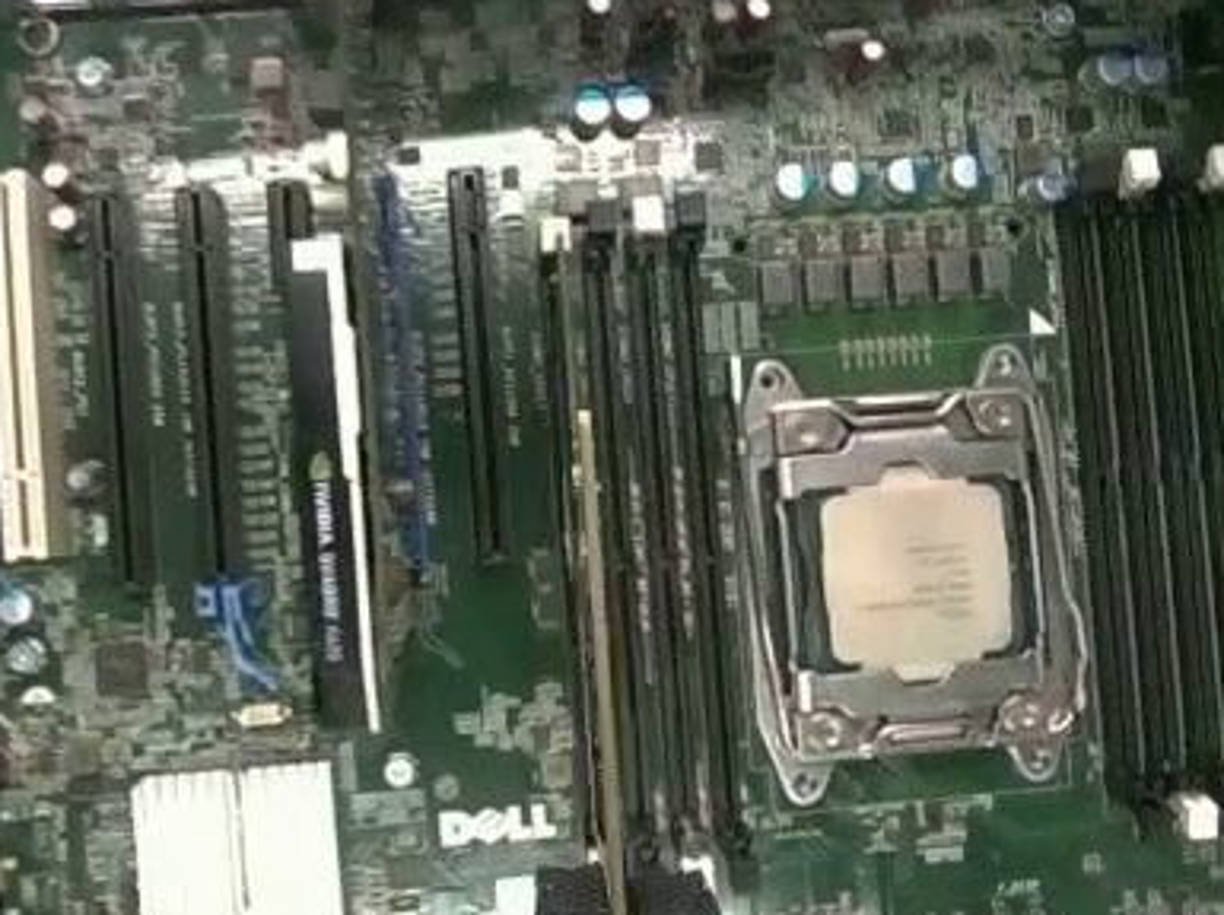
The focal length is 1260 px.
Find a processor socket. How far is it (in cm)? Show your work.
Location: (910, 602)
Endpoints: (890, 398), (925, 749)
Apparent span = sqrt((925 - 890)^2 + (749 - 398)^2) = 353 px
Real span: about 8.2 cm
Distance = focal length * real span / apparent span = 1260 * 8.2 / 353 = 29.3 cm
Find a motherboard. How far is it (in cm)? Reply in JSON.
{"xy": [627, 411], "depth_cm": 29.2}
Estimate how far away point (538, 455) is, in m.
0.292
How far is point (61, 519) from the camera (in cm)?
28.0
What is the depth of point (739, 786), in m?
0.289
